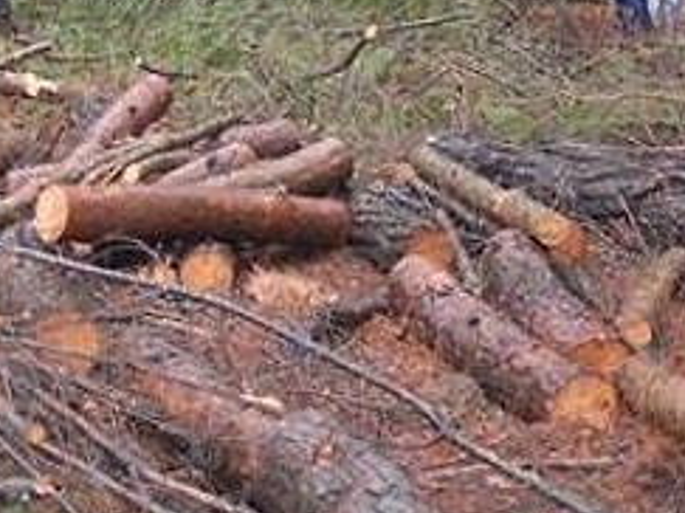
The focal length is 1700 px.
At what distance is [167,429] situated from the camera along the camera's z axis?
15.8ft

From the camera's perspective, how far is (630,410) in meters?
5.17

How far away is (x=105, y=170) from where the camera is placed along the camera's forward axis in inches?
267

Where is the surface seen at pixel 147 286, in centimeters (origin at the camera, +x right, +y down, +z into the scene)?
(-65, 10, 571)

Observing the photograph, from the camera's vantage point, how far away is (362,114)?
8.00 metres

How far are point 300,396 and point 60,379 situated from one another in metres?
0.75

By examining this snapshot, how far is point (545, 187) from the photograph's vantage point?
21.6ft

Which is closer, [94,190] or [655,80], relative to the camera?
[94,190]

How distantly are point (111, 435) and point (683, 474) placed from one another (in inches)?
63.2

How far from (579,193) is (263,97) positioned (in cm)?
214

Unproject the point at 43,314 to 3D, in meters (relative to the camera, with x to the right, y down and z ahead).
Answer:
(-0.95, 0.18, 5.42)

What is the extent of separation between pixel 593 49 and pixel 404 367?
12.2 ft

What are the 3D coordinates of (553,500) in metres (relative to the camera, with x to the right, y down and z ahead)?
(0.56, 0.64, 4.49)

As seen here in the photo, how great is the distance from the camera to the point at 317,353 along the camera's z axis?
5320 millimetres

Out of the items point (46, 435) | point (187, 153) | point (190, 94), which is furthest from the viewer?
point (190, 94)

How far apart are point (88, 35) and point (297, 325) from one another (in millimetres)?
4145

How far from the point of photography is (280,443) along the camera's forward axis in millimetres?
4378

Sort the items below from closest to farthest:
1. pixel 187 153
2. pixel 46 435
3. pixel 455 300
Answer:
pixel 46 435, pixel 455 300, pixel 187 153

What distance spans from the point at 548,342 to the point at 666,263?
75 centimetres

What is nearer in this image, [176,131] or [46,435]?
[46,435]

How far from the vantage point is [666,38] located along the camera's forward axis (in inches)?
352

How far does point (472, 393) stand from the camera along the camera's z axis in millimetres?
5409

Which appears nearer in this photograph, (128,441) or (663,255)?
(128,441)
